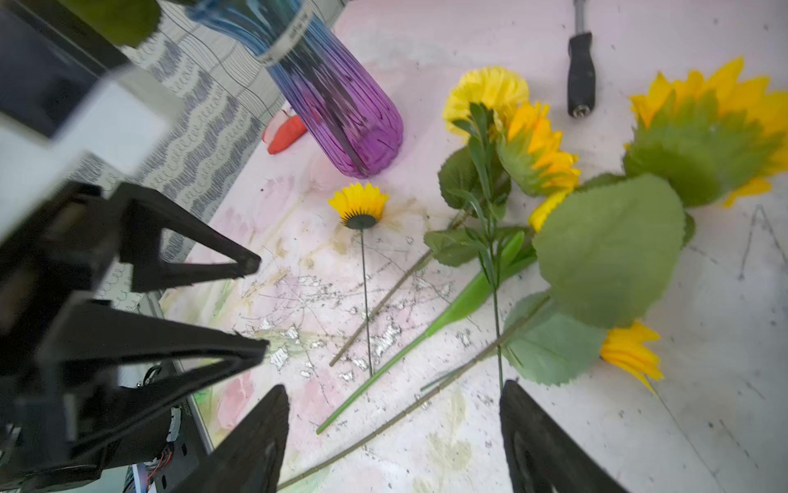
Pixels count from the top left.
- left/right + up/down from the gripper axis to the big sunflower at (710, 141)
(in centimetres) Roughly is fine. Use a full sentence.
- In gripper coordinates, pointing the fingers straight at the big sunflower at (710, 141) calls for a shift of 18 centimetres to the right and 7 centimetres up.
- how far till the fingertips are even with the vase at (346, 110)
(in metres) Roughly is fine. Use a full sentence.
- In the gripper's forward direction, the gap from the tips to the vase at (346, 110) measures 0.25 metres.
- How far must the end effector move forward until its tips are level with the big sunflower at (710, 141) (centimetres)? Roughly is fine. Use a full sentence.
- For the fingertips to be even with the big sunflower at (710, 141), the arm must advance 10 centimetres.
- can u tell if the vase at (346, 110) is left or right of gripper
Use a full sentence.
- To bring the tool in line with the vase at (346, 110), nudge it left.
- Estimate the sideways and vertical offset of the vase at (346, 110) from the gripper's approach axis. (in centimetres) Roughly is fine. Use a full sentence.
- To line the gripper up with the vase at (346, 110) in its own frame, it should move 5 centimetres to the left and 7 centimetres up.
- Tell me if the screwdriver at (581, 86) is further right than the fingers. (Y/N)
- Y
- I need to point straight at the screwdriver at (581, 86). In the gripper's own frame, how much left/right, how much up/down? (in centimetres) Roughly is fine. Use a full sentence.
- To center the screwdriver at (581, 86) on the tool axis, the gripper moves 17 centimetres to the right and 9 centimetres up.
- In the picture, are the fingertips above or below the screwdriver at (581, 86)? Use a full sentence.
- The fingertips appear below the screwdriver at (581, 86) in the picture.
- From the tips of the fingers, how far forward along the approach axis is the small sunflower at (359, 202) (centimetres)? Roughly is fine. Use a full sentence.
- The forward offset of the small sunflower at (359, 202) from the gripper's fingertips along the approach axis is 23 centimetres.
